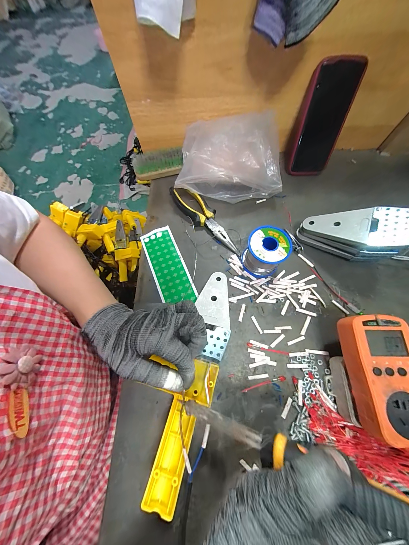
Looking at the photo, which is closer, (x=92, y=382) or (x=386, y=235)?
(x=92, y=382)

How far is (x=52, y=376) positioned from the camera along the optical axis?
0.623ft

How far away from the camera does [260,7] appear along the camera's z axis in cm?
24.1

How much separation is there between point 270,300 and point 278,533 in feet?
0.765

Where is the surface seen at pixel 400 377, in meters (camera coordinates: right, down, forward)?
(0.215, 0.116, 0.198)

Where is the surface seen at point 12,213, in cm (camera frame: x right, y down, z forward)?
(-24.4, -7.5, 23.0)

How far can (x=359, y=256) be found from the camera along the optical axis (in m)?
0.305

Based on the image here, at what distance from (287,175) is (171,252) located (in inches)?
12.30

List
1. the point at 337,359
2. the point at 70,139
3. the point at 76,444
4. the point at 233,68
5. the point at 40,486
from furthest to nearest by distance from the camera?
the point at 70,139, the point at 233,68, the point at 337,359, the point at 76,444, the point at 40,486

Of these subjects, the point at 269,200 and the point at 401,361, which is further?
the point at 269,200

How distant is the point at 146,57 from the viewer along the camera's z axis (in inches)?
11.28

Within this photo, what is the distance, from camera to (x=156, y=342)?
0.190 m

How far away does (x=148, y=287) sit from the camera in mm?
318

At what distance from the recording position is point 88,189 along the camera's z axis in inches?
58.47

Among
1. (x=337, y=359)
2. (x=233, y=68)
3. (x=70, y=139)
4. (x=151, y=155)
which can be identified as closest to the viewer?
(x=337, y=359)

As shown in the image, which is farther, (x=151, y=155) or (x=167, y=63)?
(x=151, y=155)

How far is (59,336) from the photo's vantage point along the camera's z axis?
0.646ft

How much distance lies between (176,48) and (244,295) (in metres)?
0.385

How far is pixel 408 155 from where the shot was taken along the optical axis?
0.427 metres

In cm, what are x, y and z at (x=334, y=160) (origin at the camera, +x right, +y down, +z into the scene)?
(29.8, -25.6, 41.4)

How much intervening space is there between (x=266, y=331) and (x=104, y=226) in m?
0.839

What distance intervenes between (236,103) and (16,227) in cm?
42.6

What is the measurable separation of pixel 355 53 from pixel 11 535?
0.711 m
